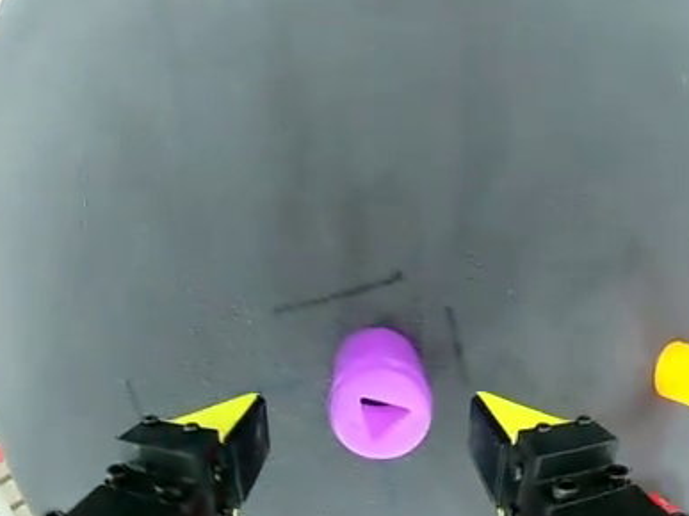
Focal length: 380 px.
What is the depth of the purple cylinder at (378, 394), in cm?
10.7
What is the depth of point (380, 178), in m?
0.152
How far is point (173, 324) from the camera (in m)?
0.151
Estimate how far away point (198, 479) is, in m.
0.068
